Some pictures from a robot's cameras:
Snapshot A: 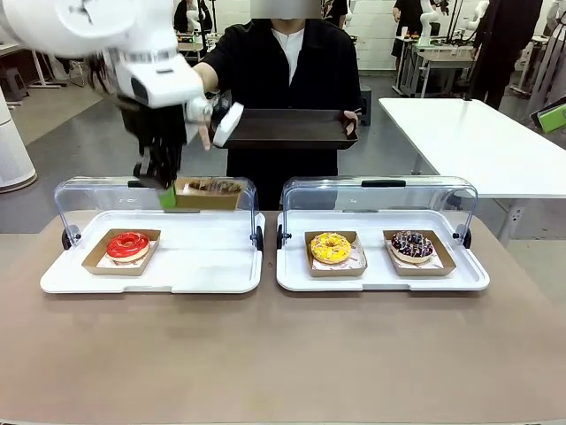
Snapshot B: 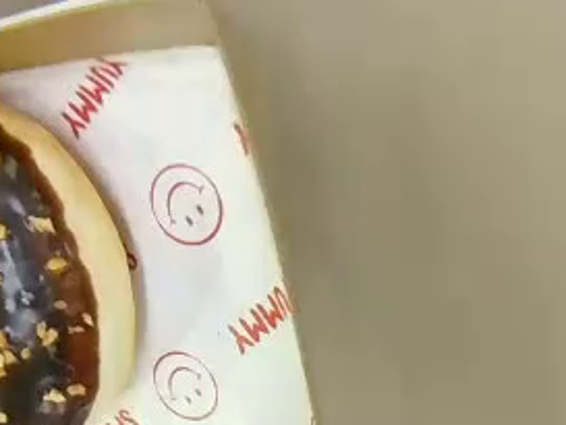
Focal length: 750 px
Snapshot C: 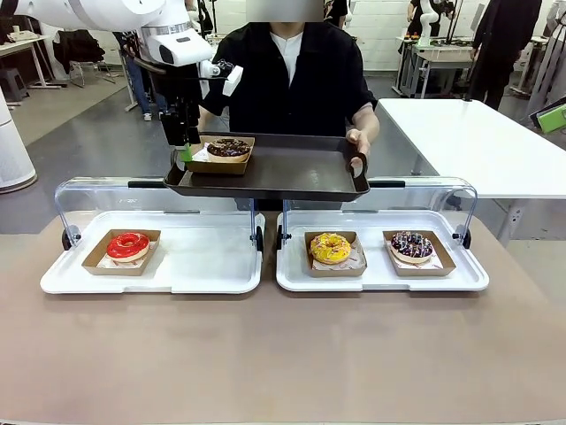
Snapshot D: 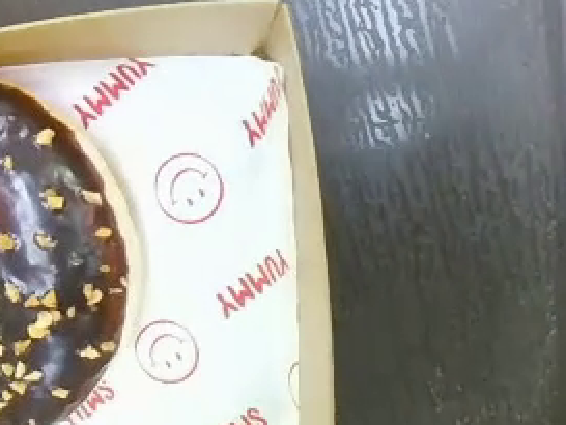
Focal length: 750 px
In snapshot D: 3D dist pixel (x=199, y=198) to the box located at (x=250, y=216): 1.2 cm.
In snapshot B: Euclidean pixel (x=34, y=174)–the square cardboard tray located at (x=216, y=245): 4.3 cm.
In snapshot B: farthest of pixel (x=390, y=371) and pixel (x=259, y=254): Pixel (x=390, y=371).
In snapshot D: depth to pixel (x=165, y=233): 17.5 cm.
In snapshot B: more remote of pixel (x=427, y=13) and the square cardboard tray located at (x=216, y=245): Pixel (x=427, y=13).
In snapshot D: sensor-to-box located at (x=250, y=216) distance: 17.4 cm.
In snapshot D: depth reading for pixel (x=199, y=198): 17.3 cm.
